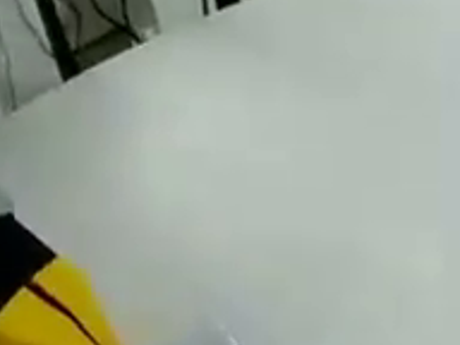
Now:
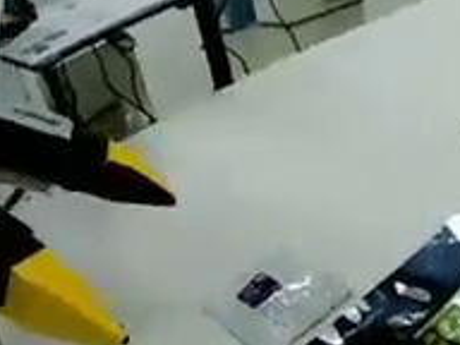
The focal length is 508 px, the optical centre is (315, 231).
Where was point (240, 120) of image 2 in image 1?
[239, 57]
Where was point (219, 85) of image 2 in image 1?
[219, 5]
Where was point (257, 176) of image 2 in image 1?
[235, 153]
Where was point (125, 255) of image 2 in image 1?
hidden
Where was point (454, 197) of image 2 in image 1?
out of view
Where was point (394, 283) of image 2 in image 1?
out of view
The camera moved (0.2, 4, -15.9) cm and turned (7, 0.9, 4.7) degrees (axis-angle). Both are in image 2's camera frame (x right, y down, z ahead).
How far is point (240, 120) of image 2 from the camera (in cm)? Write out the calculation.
Match in image 1: (239, 57)
Lens distortion: too large to triangulate
Depth ≈ 51.2 cm
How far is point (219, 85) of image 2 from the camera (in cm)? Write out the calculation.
Match in image 1: (219, 5)
Lens distortion: too large to triangulate
Depth ≈ 84.7 cm
